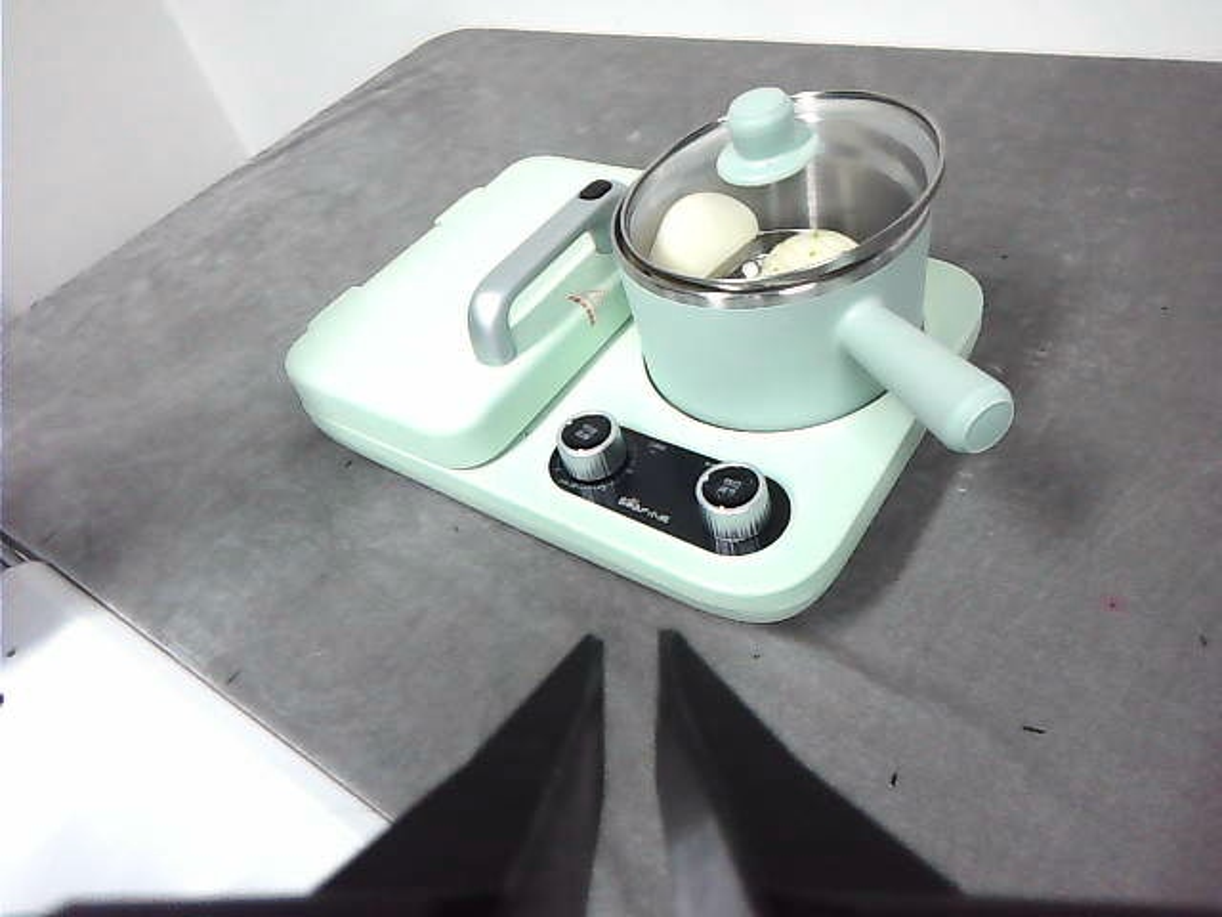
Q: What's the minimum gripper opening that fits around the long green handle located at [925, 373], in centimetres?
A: A grasp on the long green handle located at [925, 373] requires a jaw opening of about 3 centimetres.
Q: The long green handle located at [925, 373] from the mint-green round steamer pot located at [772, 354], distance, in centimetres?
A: The Euclidean distance from the long green handle located at [925, 373] to the mint-green round steamer pot located at [772, 354] measures 7 centimetres.
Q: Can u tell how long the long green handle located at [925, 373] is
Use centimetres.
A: At its longest, the long green handle located at [925, 373] measures roughly 9 centimetres.
